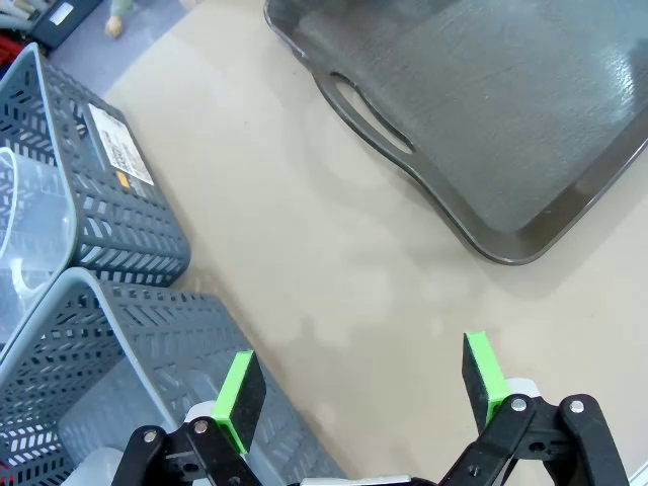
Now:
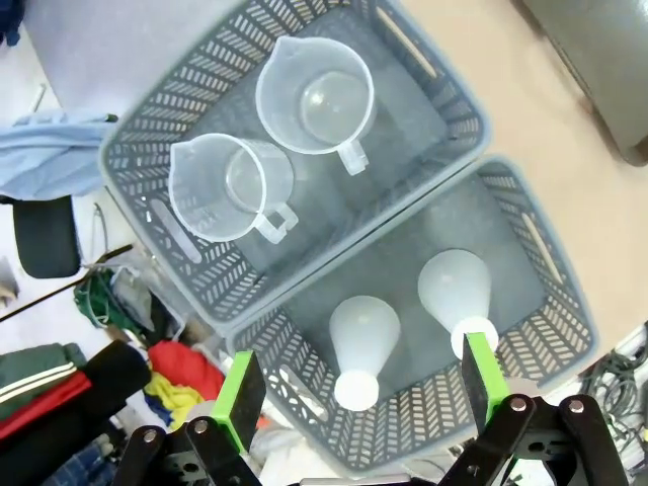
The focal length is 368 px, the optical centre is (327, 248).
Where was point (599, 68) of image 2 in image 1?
[437, 109]
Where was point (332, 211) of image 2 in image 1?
hidden
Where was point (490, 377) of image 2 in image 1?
on the gripper
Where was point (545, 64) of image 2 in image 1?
[334, 126]
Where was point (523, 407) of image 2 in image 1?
on the gripper
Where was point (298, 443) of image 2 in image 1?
out of view
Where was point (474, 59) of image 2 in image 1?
[228, 144]
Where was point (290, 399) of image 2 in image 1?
out of view
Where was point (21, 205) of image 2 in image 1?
out of view
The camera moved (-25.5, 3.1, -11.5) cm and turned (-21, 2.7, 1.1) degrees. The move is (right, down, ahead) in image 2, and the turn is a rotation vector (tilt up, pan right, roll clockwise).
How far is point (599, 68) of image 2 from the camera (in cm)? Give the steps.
Match in image 1: (437, 109)
Lens distortion: too large to triangulate
Depth: about 30.8 cm
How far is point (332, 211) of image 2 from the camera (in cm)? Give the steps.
Match in image 1: hidden, so can't triangulate
Depth: about 41.1 cm
